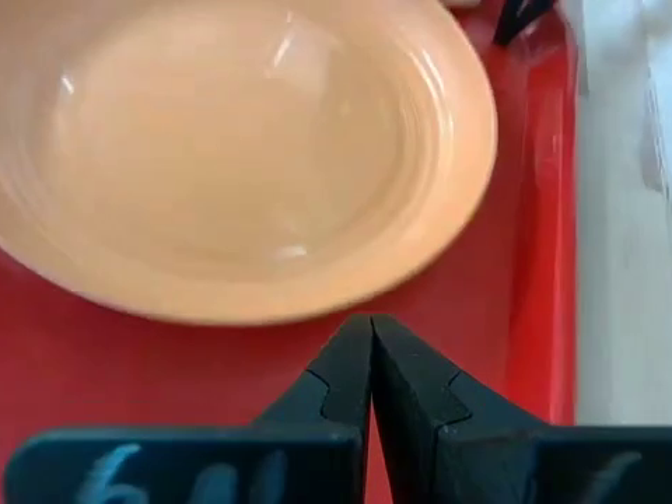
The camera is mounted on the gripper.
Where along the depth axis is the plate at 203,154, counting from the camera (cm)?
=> 22.1
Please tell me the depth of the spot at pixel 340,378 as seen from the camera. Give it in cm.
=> 7.1
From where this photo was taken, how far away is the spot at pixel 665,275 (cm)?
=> 25.3
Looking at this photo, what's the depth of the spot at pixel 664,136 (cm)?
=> 30.6
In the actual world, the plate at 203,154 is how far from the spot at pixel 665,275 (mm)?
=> 259
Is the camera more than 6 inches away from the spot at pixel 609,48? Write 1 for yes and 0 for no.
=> 1
